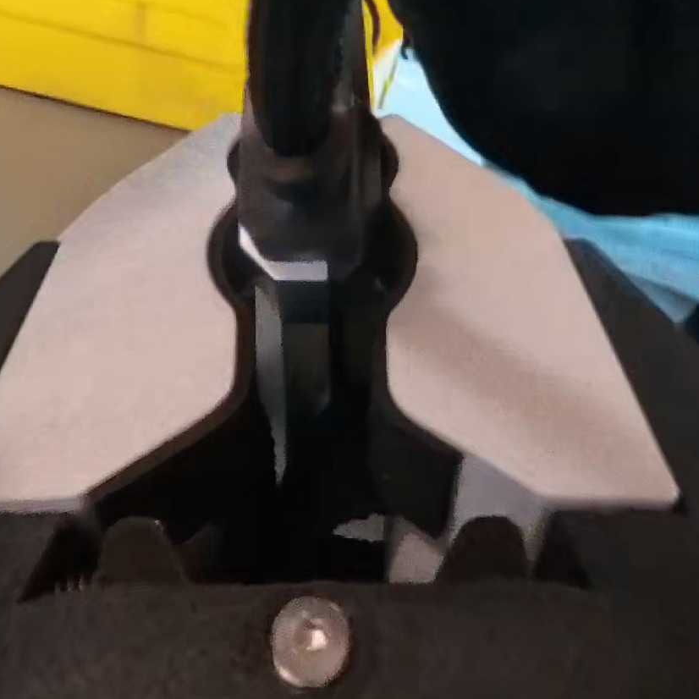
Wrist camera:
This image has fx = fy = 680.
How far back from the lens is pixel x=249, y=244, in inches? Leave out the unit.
3.6
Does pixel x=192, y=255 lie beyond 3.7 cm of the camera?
Yep.
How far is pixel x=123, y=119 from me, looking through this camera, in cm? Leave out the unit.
41.7
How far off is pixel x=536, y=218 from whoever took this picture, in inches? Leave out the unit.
3.8
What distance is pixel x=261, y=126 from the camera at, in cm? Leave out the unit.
7.5
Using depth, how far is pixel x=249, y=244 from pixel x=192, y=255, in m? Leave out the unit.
0.008
